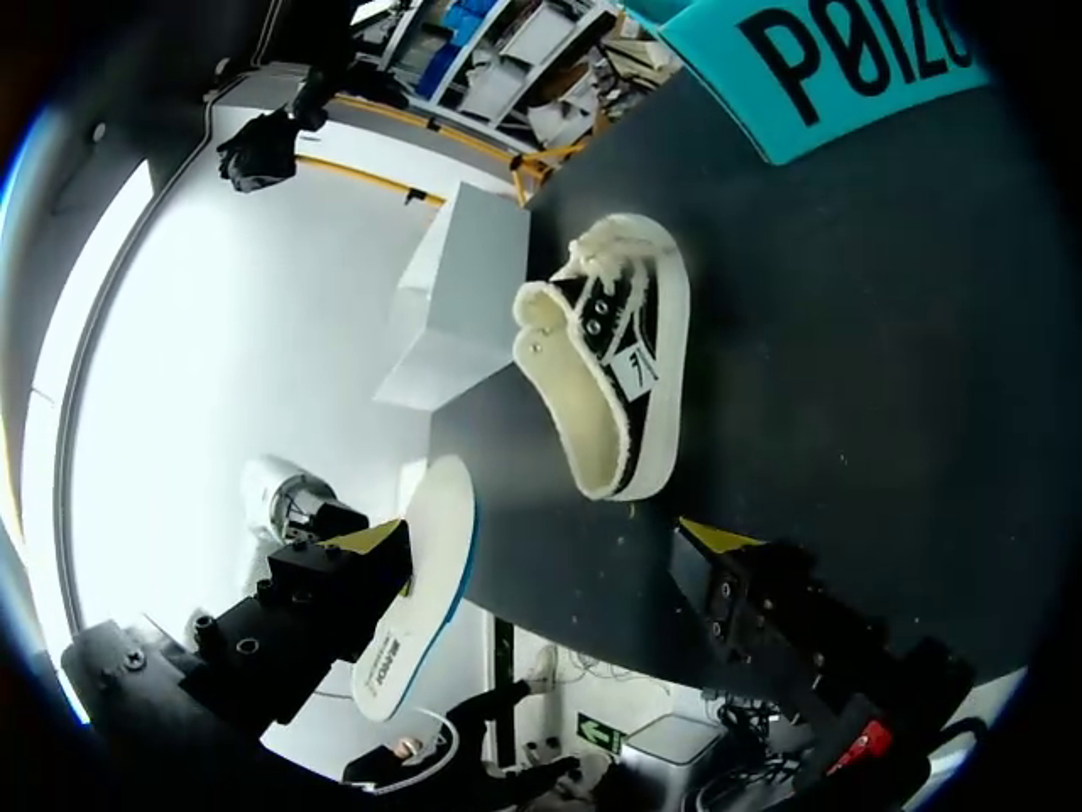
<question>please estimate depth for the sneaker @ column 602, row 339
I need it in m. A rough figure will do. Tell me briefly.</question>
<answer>Seen from the camera, the sneaker @ column 602, row 339 lies at a depth of 0.24 meters.</answer>
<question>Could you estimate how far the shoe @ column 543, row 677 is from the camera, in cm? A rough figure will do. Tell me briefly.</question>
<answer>In this image, the depth of the shoe @ column 543, row 677 is roughly 130 centimeters.</answer>
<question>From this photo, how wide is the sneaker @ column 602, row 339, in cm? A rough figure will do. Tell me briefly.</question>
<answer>The true width of the sneaker @ column 602, row 339 is 13 centimeters.</answer>
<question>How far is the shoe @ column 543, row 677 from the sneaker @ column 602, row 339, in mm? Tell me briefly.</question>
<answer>From the shoe @ column 543, row 677 to the sneaker @ column 602, row 339 it is 1703 millimeters.</answer>
